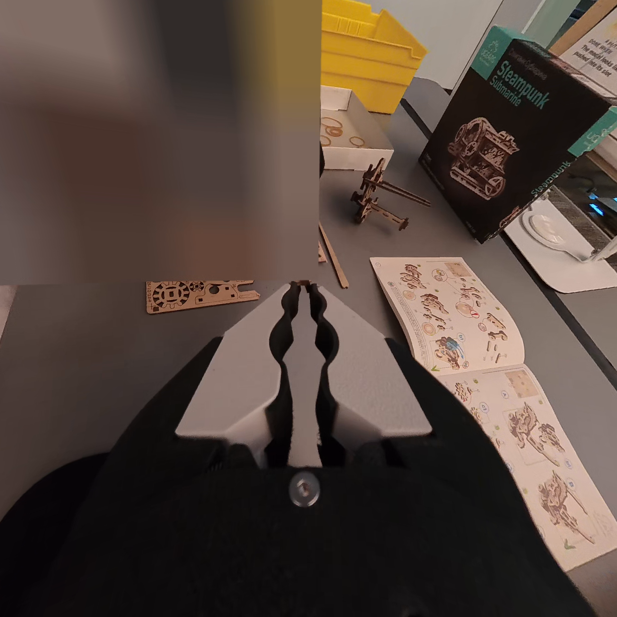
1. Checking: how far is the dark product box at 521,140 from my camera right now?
Roughly 30.6 centimeters.
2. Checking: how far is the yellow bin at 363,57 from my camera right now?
Roughly 43.0 centimeters.
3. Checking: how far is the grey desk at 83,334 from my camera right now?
Roughly 20.8 centimeters.
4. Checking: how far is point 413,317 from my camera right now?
Roughly 26.8 centimeters.
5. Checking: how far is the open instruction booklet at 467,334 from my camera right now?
Roughly 27.1 centimeters.
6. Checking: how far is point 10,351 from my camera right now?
Roughly 19.2 centimeters.
